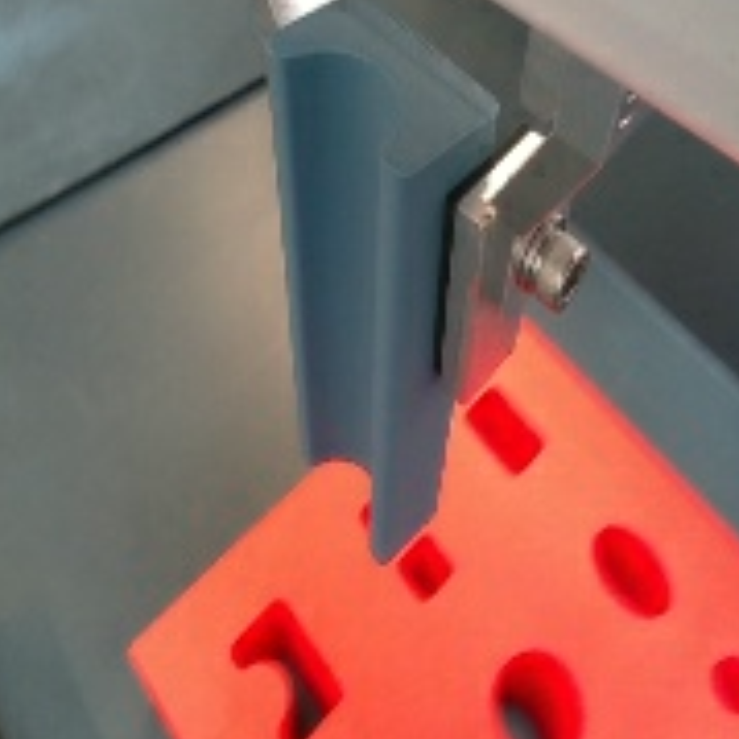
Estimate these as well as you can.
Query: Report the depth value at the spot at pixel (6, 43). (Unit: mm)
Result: 414 mm.
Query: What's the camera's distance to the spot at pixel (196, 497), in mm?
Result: 340 mm.
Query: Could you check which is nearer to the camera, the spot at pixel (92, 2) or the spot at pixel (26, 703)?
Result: The spot at pixel (26, 703).
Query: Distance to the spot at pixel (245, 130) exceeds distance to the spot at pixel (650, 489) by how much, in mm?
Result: 177 mm.
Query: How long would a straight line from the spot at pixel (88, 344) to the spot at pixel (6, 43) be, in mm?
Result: 163 mm.
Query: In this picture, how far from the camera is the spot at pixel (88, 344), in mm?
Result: 380 mm.
